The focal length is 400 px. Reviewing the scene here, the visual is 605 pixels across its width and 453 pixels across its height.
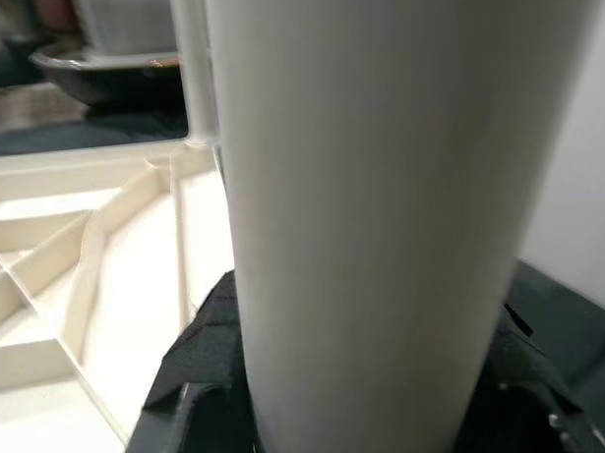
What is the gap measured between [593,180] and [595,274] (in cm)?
7.8

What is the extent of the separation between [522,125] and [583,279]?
36.1 centimetres

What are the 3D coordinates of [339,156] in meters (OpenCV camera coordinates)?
(0.004, -0.008, 0.045)

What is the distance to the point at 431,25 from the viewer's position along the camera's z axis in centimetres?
3.8

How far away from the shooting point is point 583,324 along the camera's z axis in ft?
1.036

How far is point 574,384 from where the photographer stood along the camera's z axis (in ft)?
0.881

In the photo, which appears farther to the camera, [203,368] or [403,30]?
[203,368]

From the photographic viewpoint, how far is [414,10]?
0.038m

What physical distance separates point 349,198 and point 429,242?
12mm

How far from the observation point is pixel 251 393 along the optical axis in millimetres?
62

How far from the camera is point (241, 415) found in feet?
0.199

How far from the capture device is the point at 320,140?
4.5 cm

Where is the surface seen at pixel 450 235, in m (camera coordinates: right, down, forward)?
(0.018, 0.001, 0.049)

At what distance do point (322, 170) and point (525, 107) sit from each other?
2.3 cm

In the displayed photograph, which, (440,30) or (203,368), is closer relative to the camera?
(440,30)

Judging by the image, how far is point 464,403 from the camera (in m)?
0.061

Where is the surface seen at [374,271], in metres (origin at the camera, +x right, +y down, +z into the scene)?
(0.009, 0.006, 0.051)

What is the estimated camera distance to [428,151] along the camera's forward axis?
0.044 m

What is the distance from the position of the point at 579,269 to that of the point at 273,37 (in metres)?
0.379

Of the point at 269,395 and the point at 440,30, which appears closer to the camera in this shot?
the point at 440,30
